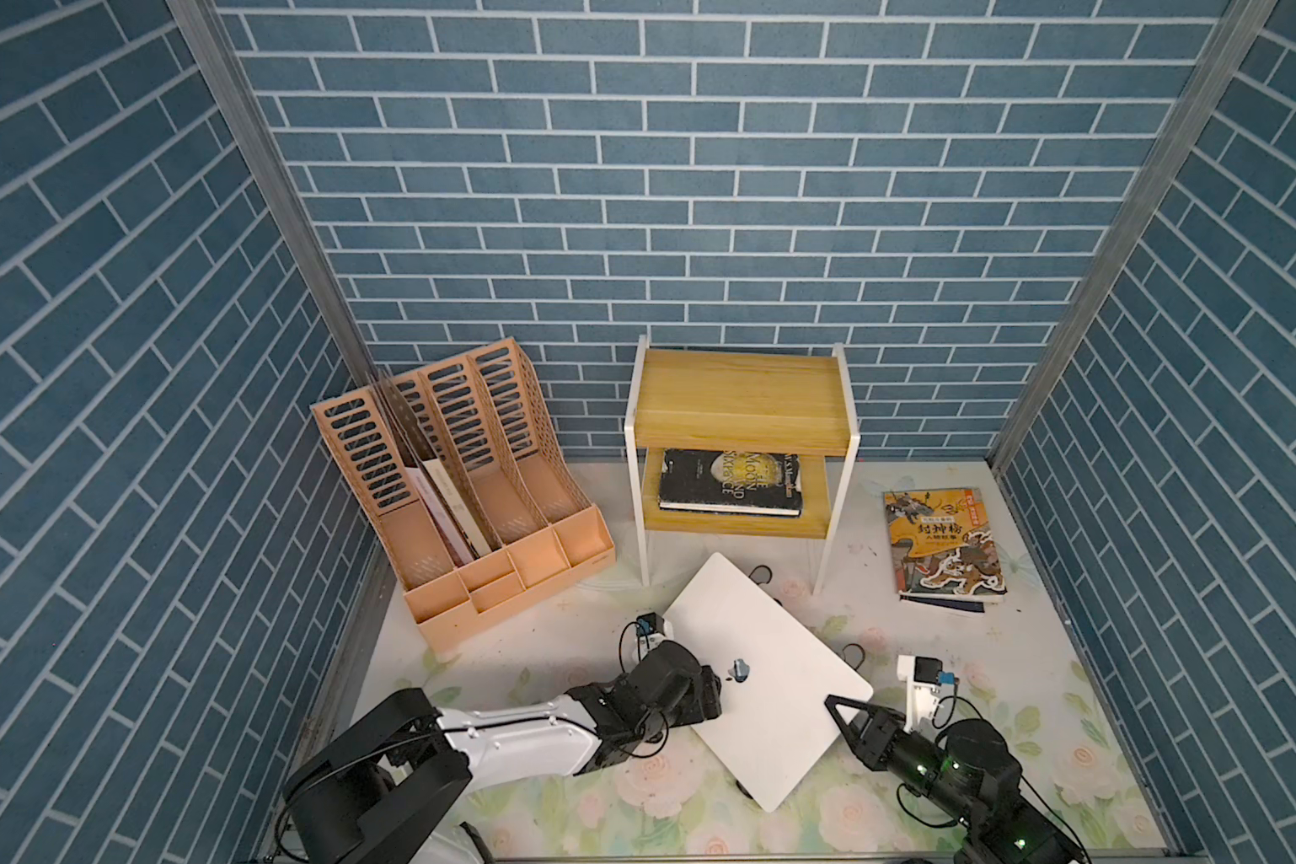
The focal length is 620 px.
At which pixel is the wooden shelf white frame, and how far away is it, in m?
(800, 404), 0.842 m
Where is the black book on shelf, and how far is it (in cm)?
(691, 480), 96.1 cm
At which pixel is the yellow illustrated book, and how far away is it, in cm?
(942, 542), 108.5 cm
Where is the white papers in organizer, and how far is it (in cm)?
(463, 536), 92.9 cm
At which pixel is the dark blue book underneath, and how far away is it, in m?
(948, 603), 1.014 m
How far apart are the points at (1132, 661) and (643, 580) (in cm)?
74.6
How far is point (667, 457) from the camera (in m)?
0.983
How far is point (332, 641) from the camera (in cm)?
101.5
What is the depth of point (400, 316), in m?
1.025
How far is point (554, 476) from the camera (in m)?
1.198
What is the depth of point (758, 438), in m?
0.800
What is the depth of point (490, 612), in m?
0.966
